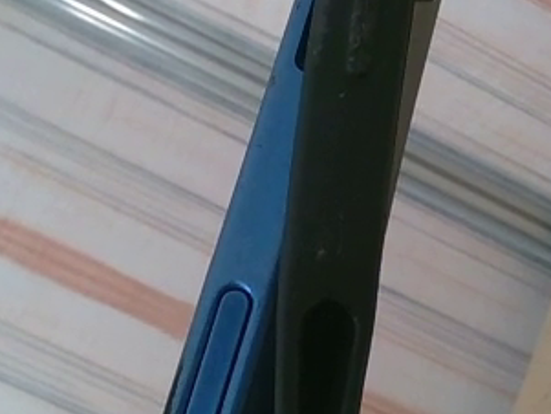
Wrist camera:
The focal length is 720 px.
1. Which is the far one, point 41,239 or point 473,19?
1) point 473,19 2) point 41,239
2
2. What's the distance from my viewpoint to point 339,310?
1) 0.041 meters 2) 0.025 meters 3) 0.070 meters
3
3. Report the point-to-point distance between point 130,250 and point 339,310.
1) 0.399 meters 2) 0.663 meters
2
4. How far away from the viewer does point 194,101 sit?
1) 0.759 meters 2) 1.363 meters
1
